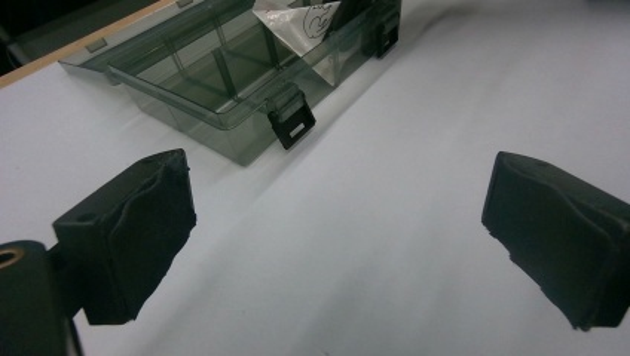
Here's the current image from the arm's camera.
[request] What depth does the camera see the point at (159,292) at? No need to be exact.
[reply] 15cm.
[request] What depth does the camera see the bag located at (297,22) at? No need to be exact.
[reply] 22cm.
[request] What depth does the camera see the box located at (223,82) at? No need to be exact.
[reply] 23cm.
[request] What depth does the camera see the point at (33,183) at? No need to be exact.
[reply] 21cm.
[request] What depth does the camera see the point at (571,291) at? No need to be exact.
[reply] 7cm.
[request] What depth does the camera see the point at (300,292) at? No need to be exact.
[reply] 14cm.
